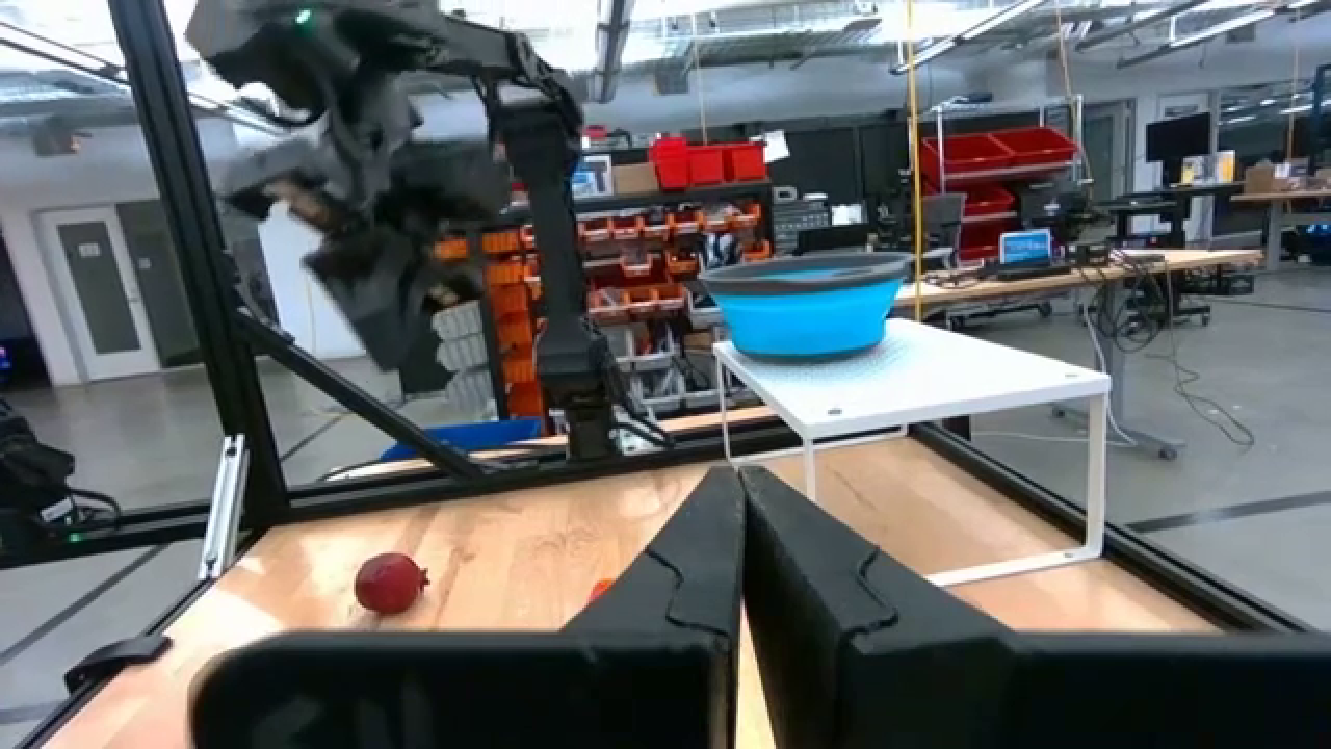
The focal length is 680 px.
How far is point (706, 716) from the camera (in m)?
0.036
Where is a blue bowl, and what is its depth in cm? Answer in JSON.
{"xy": [805, 304], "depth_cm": 55.1}
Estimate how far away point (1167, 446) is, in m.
2.623
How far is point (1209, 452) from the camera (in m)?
2.585
